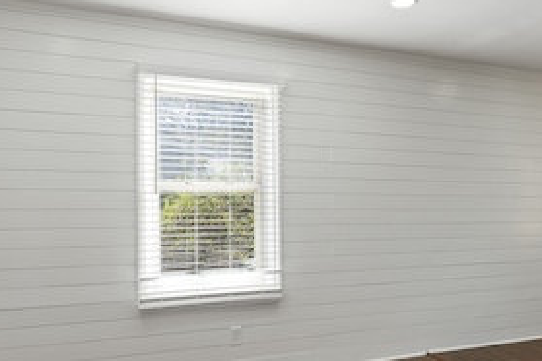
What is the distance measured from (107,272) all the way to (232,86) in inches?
64.4

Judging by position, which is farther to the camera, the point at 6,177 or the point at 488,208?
the point at 488,208

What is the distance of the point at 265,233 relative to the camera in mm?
4349

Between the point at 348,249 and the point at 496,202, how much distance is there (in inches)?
65.9

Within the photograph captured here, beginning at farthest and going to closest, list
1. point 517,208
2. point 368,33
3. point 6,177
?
point 517,208 > point 368,33 > point 6,177

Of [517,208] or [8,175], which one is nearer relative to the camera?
[8,175]

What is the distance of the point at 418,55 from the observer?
16.3 feet

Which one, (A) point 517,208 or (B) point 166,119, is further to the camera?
(A) point 517,208

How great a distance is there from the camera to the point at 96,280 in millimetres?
3866

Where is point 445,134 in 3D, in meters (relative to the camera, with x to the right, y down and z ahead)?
(1.63, -0.41, 5.01)

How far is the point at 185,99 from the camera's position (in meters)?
4.20

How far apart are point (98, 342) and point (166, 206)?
41.1 inches

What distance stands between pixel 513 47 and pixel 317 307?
2783 millimetres

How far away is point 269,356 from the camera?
427cm

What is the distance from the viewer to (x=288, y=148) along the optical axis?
14.5 ft

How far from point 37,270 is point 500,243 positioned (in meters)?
4.00

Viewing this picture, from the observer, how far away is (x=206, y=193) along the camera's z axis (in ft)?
13.8

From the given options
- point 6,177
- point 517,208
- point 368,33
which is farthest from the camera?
point 517,208

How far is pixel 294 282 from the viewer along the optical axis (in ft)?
14.3

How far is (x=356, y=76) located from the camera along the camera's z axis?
4.70m

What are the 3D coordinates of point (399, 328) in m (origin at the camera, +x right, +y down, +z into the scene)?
(1.14, 1.31, 4.70)

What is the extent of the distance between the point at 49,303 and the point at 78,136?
1.13 metres

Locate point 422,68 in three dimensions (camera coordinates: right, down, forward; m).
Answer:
(1.39, -1.00, 4.97)
